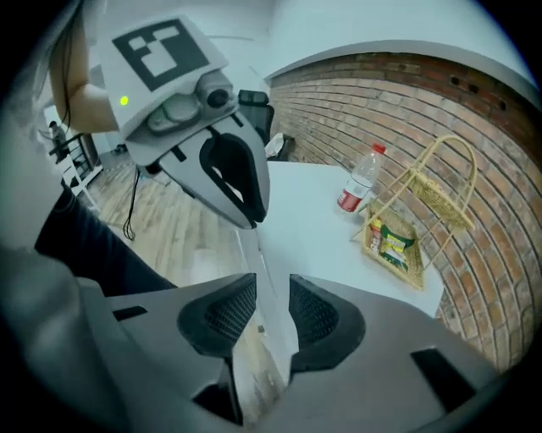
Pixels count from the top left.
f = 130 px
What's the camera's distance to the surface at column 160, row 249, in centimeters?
84.1 cm
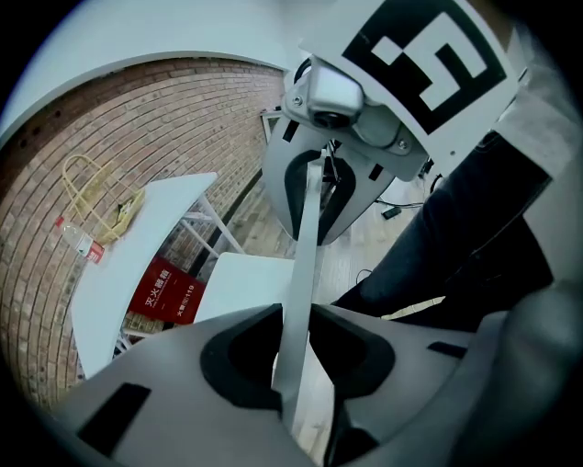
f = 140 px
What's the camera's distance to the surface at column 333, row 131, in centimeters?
7.4 cm
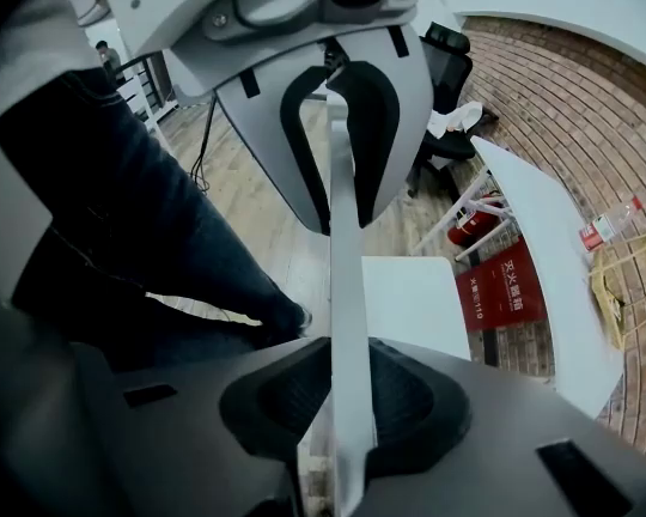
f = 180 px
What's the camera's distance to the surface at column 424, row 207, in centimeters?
117.8 cm
